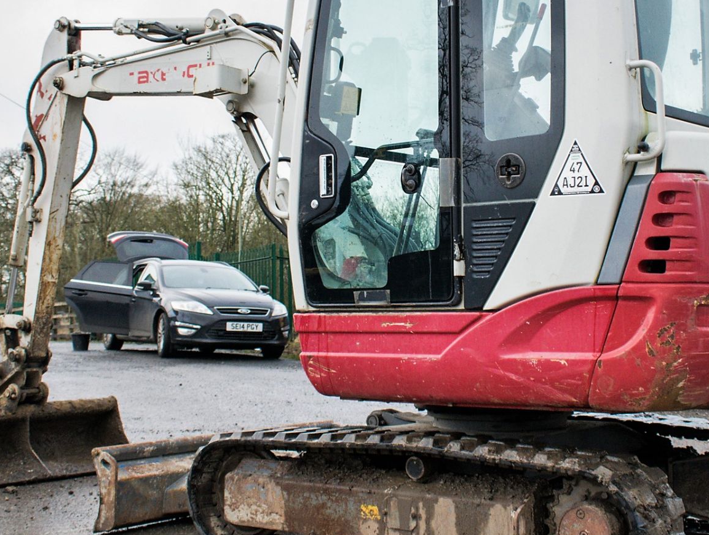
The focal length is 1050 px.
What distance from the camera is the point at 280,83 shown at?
4.88 m

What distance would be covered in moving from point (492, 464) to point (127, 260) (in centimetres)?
1501

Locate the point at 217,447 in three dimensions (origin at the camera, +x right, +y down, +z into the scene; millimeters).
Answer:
(-632, 835, 5014)

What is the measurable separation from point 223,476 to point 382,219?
4.98 ft

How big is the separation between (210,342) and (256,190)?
10317mm

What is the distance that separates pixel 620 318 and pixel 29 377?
4.44 metres

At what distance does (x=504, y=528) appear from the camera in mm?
4033

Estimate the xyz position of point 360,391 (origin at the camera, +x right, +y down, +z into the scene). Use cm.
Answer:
(3, 52, 447)

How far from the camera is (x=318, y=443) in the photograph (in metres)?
4.58

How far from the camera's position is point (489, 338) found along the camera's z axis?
3.98 meters

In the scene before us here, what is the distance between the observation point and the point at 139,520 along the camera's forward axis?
18.1 feet

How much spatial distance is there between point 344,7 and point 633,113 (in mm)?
1569

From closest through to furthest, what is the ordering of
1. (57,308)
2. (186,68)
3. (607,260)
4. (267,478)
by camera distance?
1. (607,260)
2. (267,478)
3. (186,68)
4. (57,308)

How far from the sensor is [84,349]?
1939cm

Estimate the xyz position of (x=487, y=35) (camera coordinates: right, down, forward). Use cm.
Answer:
(53, -93, 416)

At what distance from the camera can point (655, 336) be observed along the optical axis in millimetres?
3611

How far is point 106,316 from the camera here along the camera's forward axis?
706 inches

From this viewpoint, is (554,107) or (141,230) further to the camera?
(141,230)

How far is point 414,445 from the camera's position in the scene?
168 inches

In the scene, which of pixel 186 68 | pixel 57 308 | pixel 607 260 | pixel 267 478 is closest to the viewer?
pixel 607 260

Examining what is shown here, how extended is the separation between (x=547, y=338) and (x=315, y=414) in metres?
5.94

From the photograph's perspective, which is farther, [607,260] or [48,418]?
[48,418]

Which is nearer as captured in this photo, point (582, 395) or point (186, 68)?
point (582, 395)
